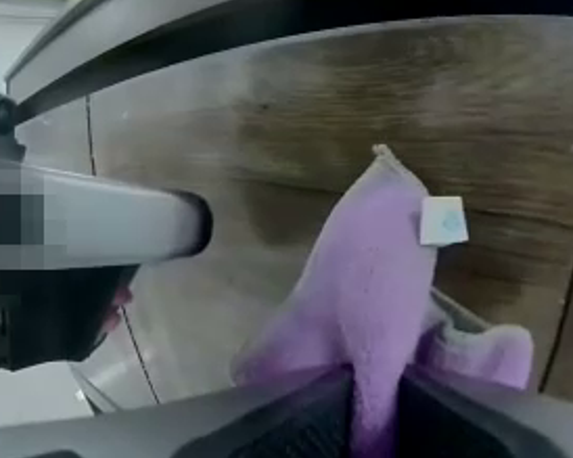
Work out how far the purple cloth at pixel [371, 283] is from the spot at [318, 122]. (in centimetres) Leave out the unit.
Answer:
7.7
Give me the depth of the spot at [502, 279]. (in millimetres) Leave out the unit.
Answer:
107
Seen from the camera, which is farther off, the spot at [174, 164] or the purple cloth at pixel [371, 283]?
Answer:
spot at [174, 164]
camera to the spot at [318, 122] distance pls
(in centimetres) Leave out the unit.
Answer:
13.9
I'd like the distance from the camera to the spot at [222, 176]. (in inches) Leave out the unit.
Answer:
7.3
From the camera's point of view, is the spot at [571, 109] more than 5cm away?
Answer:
Yes
